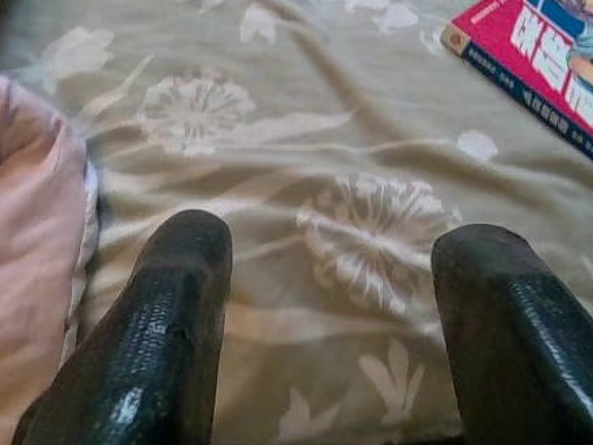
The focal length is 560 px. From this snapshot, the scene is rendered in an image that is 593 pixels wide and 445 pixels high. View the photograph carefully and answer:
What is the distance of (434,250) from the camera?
10.5 cm

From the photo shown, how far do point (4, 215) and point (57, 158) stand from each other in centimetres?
3.3

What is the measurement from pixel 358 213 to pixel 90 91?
0.151 metres

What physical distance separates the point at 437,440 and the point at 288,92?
19.4 centimetres

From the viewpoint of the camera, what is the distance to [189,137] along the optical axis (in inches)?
10.56

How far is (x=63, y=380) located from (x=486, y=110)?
0.892ft

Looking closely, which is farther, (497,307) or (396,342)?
(396,342)

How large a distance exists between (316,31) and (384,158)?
0.297ft

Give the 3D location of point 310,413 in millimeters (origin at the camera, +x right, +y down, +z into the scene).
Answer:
(6, 87, 248)

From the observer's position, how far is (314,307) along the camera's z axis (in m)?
0.243

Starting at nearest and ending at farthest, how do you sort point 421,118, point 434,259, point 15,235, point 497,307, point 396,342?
point 497,307
point 434,259
point 15,235
point 396,342
point 421,118

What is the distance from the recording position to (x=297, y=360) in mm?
241

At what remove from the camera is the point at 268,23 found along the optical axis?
0.308 m

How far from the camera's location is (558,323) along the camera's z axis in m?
0.065

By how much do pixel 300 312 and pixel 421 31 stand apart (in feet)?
0.594

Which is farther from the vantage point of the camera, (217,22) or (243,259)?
(217,22)

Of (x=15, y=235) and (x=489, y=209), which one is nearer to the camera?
(x=15, y=235)

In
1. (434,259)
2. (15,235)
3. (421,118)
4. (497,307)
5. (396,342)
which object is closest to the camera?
(497,307)

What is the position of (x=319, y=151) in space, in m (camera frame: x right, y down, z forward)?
(0.012, -0.035, 0.271)

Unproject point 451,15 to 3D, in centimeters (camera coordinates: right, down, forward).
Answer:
(9.2, -12.3, 32.1)

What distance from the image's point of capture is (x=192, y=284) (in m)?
0.073

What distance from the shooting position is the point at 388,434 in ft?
0.858

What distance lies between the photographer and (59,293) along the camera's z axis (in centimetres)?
22.1
